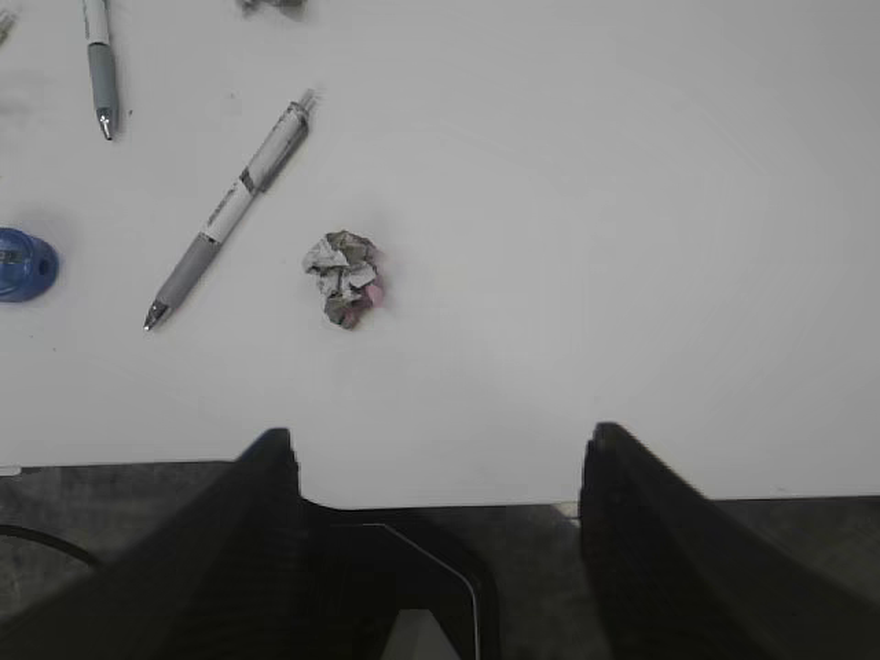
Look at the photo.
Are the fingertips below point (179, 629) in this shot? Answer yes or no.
No.
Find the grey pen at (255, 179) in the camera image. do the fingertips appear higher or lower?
Lower.
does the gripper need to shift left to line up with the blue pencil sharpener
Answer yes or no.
Yes.
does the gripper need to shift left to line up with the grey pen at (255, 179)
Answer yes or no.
Yes.
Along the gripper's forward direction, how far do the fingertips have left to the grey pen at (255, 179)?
24 cm.
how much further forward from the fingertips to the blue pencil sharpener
23 cm.
